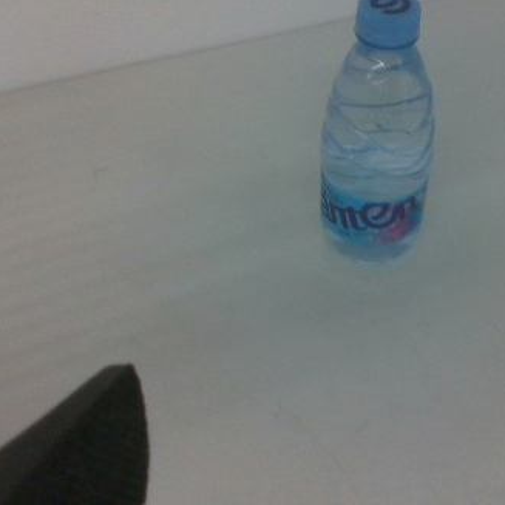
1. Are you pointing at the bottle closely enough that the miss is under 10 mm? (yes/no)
no
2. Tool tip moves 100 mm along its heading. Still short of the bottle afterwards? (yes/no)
yes
